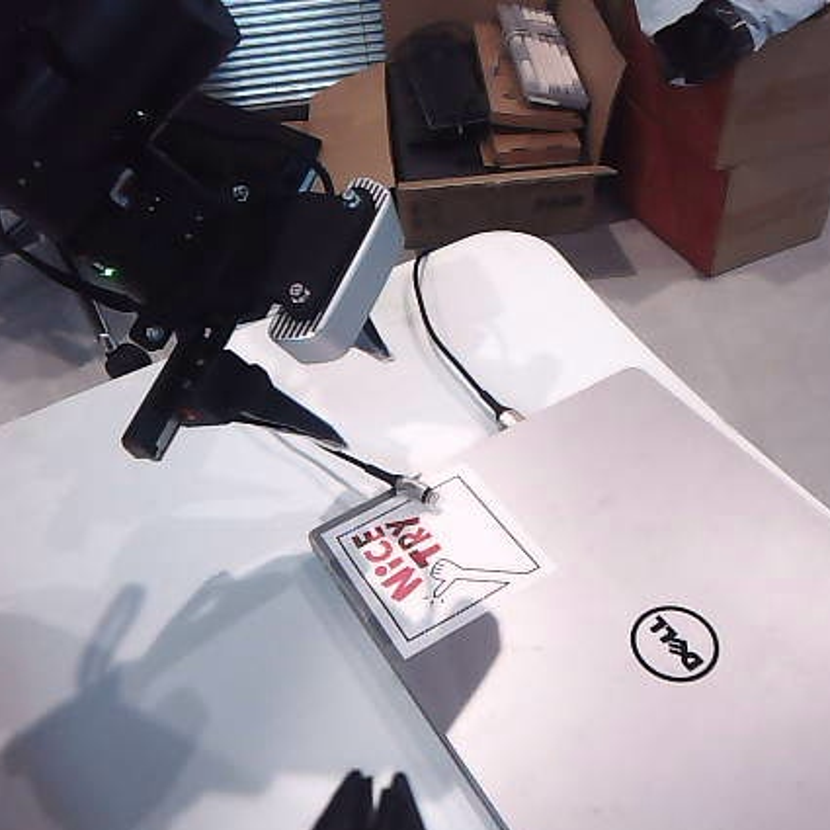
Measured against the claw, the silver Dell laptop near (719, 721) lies right.
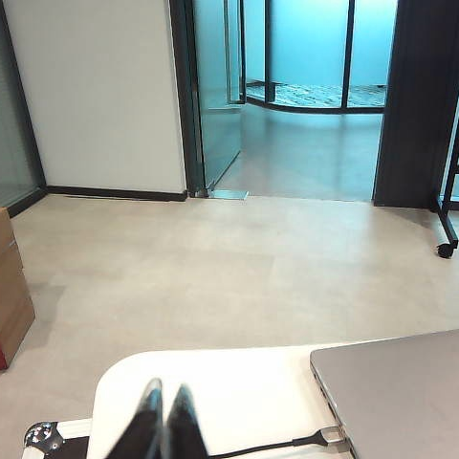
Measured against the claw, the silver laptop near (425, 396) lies right.
